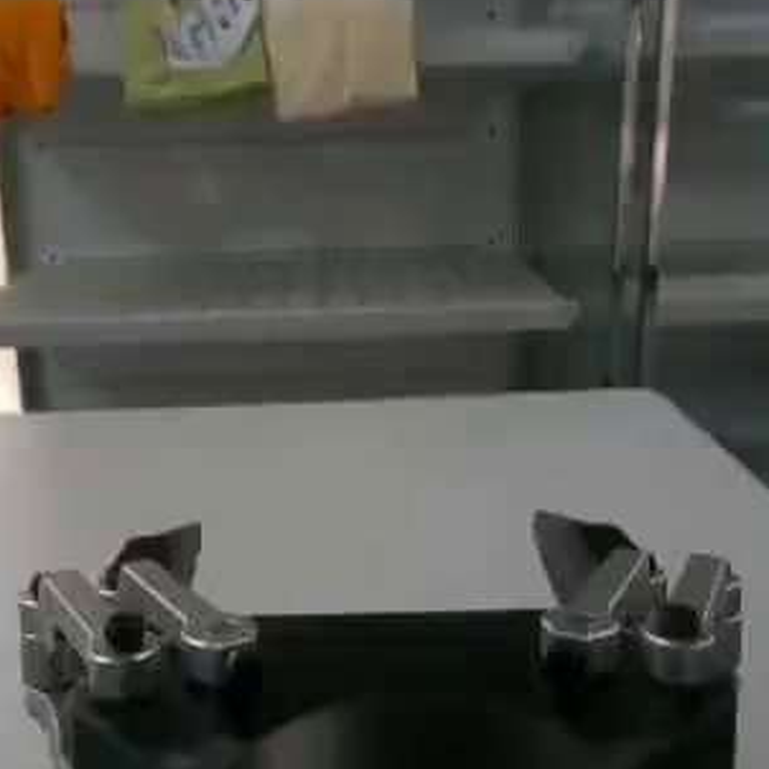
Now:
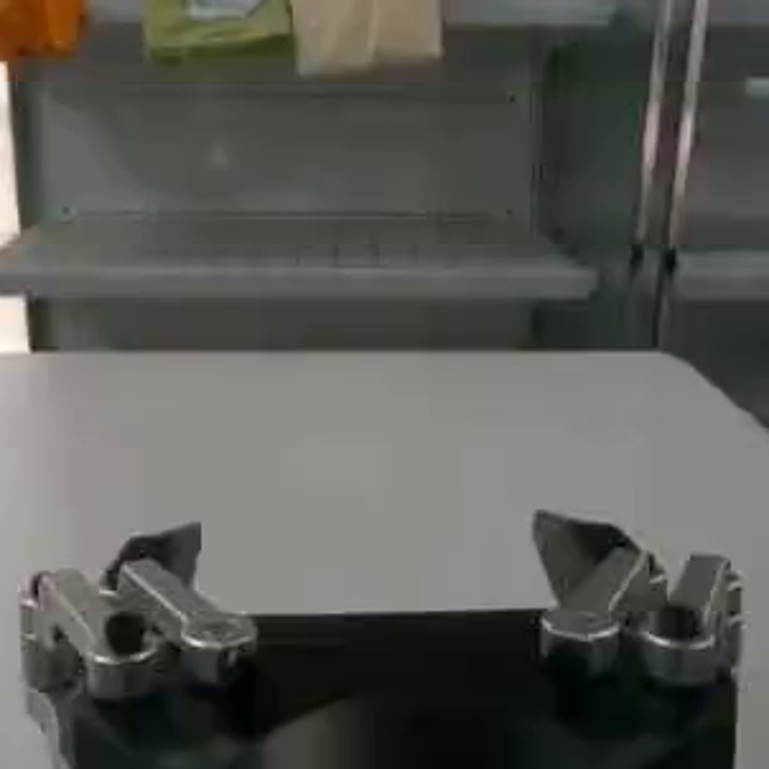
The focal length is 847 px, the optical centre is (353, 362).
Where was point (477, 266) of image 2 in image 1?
[461, 300]
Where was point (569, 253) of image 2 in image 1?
[550, 284]
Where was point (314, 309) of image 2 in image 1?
[303, 347]
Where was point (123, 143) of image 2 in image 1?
[108, 191]
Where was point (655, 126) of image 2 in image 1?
[629, 160]
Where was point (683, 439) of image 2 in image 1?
[662, 472]
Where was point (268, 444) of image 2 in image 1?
[257, 493]
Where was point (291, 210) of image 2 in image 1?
[276, 250]
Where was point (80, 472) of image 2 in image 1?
[73, 529]
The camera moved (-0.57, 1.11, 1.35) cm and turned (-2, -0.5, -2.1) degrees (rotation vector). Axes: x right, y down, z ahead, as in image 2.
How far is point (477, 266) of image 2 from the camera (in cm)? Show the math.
Match in image 1: (461, 300)
Lens distortion: small
With the camera's turn undone = (461, 300) rotated by (2, 0.5, 2.1) degrees = (472, 274)
Shift in y = 274 - 266 = 8 px, too small to triangulate
Depth ~ 122.1 cm
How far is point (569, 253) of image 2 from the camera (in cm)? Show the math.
Match in image 1: (550, 284)
Lens distortion: small
With the camera's turn undone = (550, 284) rotated by (2, 0.5, 2.1) degrees = (562, 261)
Shift in y = 261 - 253 = 8 px, too small to triangulate
Depth ~ 130.9 cm
